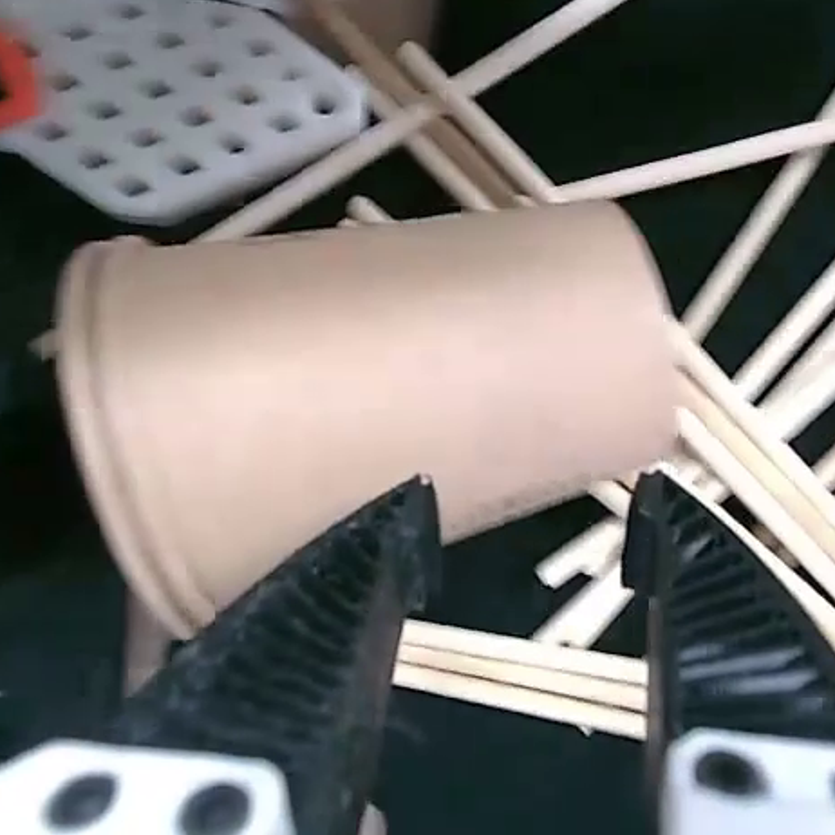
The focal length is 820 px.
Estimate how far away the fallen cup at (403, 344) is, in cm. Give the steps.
Physical span ≈ 9.7 cm
Edges: (77, 462), (652, 255)
Span in the image = √((652 − 77)² + (462 − 255)²) = 611 px
Distance = focal length × physical span / span in the image = 820 × 9.7 / 611 = 13.0 cm
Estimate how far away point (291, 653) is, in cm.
9.6
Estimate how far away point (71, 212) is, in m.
0.18
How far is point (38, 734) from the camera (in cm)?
18.2
